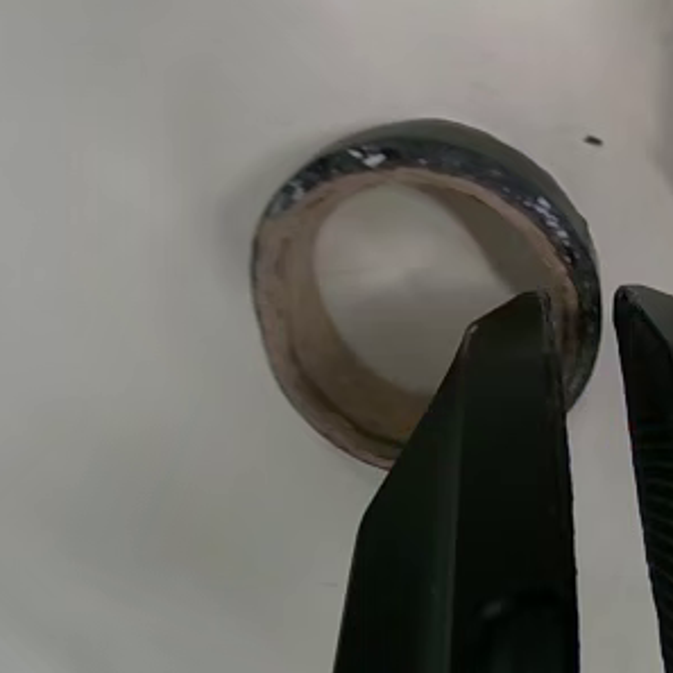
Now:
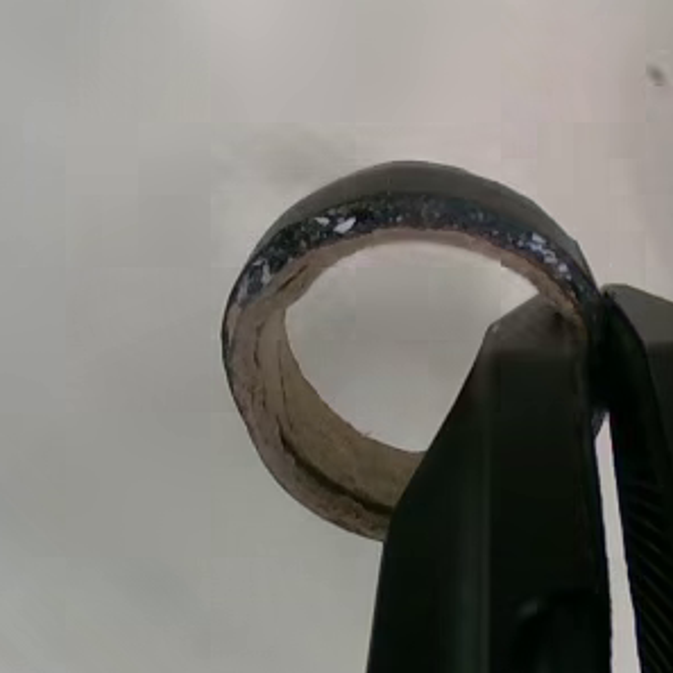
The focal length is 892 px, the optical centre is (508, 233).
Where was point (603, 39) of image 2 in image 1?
[522, 109]
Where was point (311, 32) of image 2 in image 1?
[206, 128]
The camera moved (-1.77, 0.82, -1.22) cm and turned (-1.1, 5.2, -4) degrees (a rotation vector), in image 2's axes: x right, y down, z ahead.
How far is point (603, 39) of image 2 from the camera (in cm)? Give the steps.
In image 1: (522, 109)
Lens distortion: small
Without the rotation = (522, 109) rotated by (1.1, -5.2, 4) degrees = (450, 90)
Parallax in x = 450 - 603 = -153 px
Pixels from centre = 450 - 508 = -58 px
Depth = (focal length * move right - pixels from centre * move ahead) / parallax = (892 * (-1.77) - (-58) * (-1.22)) / (-153) = (-1578.84 - 70.76) / (-153) = -1649.6 / (-153) = 10.8 cm
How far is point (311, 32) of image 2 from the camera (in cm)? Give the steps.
In image 1: (206, 128)
Lens distortion: small
Without the rotation = (206, 128) rotated by (1.1, -5.2, 4) degrees = (121, 82)
Parallax in x = 121 - 311 = -190 px
Pixels from centre = 121 - 508 = -387 px
Depth = (focal length * move right - pixels from centre * move ahead) / parallax = (892 * (-1.77) - (-387) * (-1.22)) / (-190) = (-1578.84 - 472.14) / (-190) = -2050.98 / (-190) = 10.8 cm
